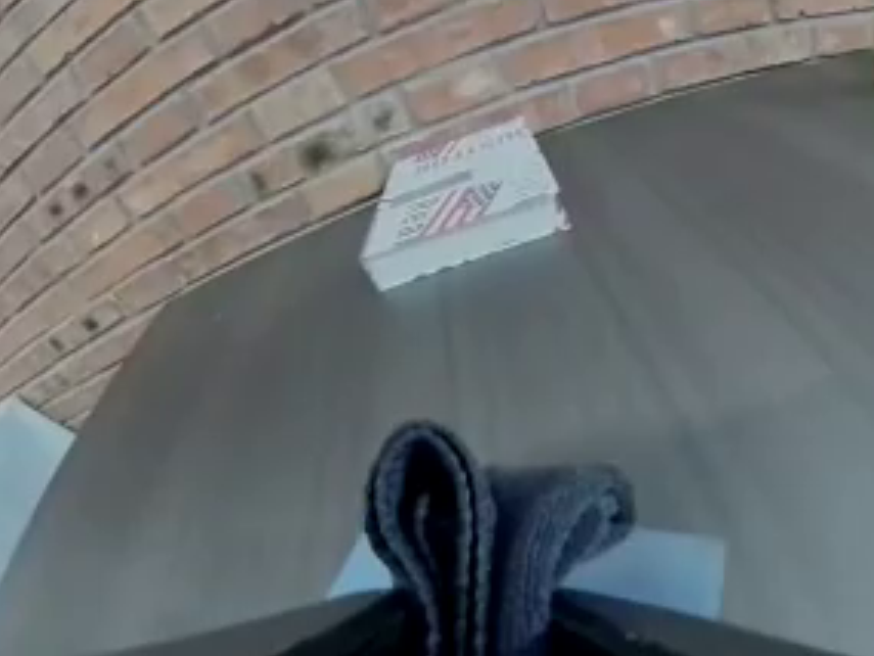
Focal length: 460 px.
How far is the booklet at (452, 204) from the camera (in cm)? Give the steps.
Real size ≈ 16.9 cm
Edge pixels: (368, 233), (551, 170)
Size in the image = √((551 − 368)² + (233 − 170)²) = 194 px
Depth = focal length × real size / size in the image = 460 × 16.9 / 194 = 40.1 cm
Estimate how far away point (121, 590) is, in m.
0.244
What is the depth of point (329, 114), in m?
0.506
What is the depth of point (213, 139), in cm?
50.6
